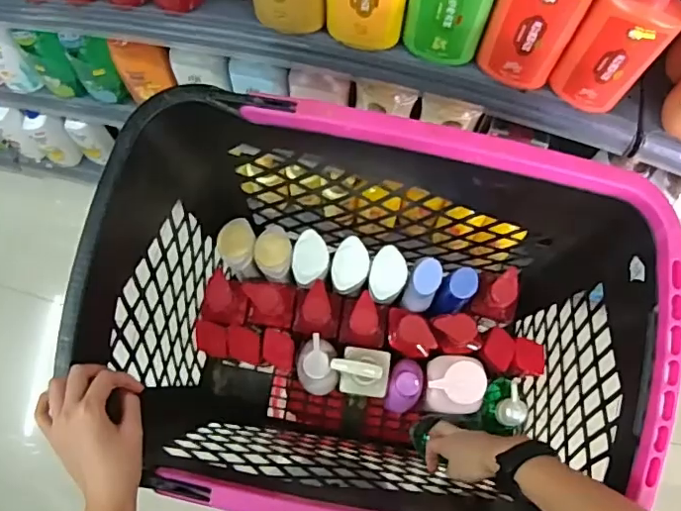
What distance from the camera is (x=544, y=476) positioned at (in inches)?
18.78

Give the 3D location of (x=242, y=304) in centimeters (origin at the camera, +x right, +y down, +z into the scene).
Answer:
(-12.2, 6.0, 74.6)

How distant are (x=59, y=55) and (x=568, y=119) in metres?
0.80

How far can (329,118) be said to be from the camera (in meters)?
0.56

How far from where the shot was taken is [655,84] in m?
0.69

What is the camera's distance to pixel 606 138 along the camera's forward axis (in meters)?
0.71

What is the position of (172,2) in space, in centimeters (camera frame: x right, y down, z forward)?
(-21.2, -31.3, 68.8)

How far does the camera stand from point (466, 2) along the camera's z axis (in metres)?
0.57

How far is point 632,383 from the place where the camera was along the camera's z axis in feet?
1.81

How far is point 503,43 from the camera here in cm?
61.0

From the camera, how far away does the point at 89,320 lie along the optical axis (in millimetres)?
534

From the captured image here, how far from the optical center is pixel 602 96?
632 millimetres

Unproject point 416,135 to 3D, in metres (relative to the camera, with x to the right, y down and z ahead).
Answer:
(0.069, -0.112, 0.551)
